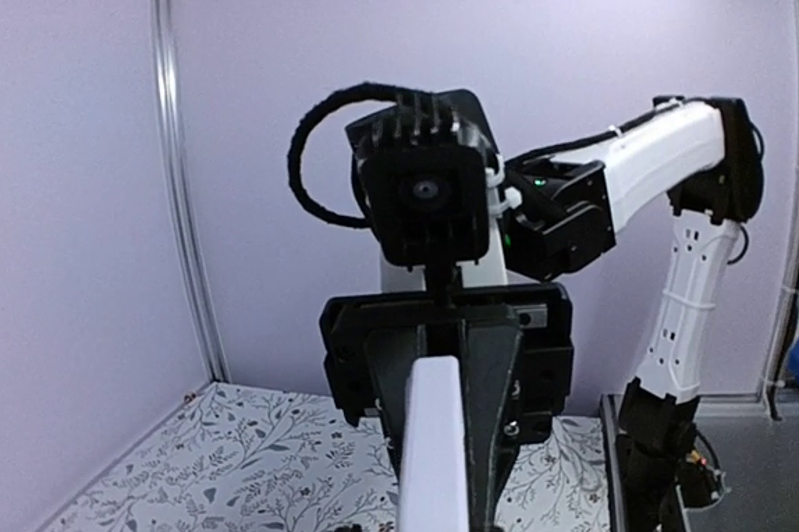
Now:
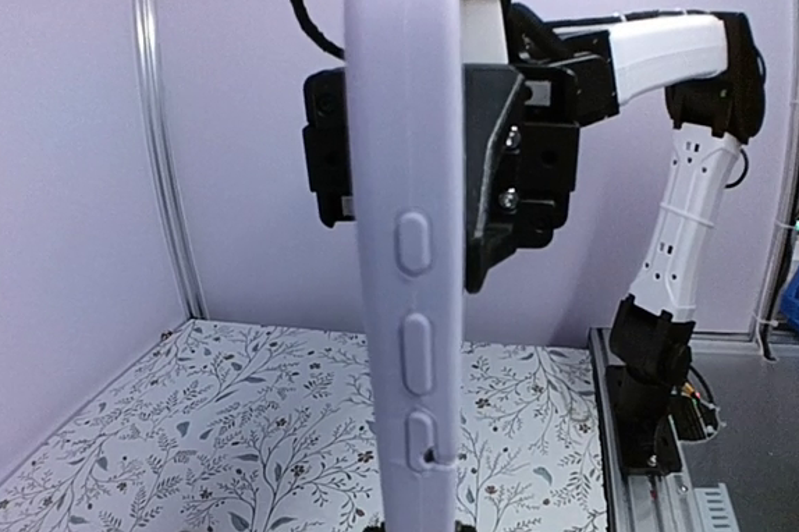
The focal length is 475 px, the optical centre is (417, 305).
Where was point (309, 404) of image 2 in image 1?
[332, 474]
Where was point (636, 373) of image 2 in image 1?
[644, 448]
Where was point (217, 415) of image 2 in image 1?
[243, 483]
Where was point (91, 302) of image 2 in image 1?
[117, 367]
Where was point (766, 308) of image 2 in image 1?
[773, 369]
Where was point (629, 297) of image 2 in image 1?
[636, 380]
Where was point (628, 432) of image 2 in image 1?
[635, 501]
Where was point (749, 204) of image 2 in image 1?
[756, 271]
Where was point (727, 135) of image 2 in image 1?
[726, 221]
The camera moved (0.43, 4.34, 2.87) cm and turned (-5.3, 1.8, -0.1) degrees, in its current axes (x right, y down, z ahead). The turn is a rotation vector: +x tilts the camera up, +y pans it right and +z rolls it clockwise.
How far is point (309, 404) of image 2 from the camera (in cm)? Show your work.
In image 1: (332, 474)
Lens distortion: too large to triangulate
Depth: about 59.0 cm
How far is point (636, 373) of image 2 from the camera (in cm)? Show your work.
In image 1: (644, 448)
Lens distortion: too large to triangulate
Depth: about 47.9 cm
